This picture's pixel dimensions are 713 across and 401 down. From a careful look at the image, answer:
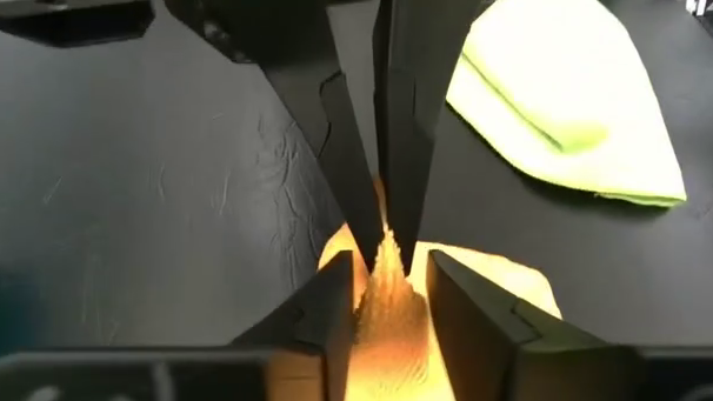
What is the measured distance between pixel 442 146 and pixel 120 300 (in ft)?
0.687

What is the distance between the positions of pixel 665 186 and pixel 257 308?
0.242 metres

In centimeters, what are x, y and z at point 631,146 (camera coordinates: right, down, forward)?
(16.1, -3.2, 22.1)

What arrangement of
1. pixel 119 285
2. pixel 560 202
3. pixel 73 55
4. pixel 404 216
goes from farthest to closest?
pixel 73 55 → pixel 560 202 → pixel 119 285 → pixel 404 216

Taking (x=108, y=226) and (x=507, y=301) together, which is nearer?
(x=507, y=301)

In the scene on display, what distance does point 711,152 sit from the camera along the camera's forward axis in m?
0.260

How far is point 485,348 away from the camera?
6.8cm

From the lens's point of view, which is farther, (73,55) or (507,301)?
(73,55)

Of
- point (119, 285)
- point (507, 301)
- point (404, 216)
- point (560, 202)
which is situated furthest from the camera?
point (560, 202)

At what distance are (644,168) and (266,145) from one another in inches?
9.02

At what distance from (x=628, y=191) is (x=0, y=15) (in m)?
0.283

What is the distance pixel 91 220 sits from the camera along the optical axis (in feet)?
0.715

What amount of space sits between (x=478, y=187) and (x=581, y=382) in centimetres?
20.5

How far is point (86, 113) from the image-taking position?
252 millimetres

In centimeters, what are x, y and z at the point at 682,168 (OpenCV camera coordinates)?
(21.9, -2.1, 25.2)

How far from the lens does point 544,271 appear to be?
21.6cm

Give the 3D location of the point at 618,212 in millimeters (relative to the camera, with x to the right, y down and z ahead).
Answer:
(163, 7, 235)

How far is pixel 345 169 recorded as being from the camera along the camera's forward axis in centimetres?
9.6

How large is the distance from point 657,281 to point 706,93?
0.564ft

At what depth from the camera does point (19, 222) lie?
0.705ft

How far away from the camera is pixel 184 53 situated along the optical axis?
0.282 metres

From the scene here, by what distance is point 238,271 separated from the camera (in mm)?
208

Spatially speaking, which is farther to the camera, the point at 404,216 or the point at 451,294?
the point at 404,216
